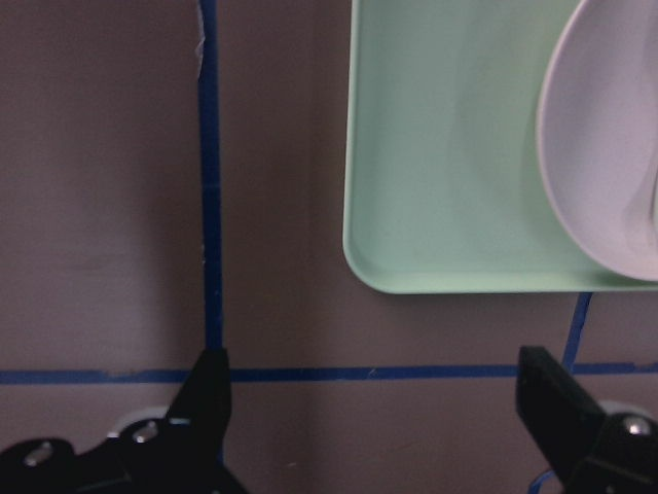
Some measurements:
How far are the pincers' tips from the tray seen at (448, 213)? Roughly is fine. Write numbers in words. fifteen centimetres
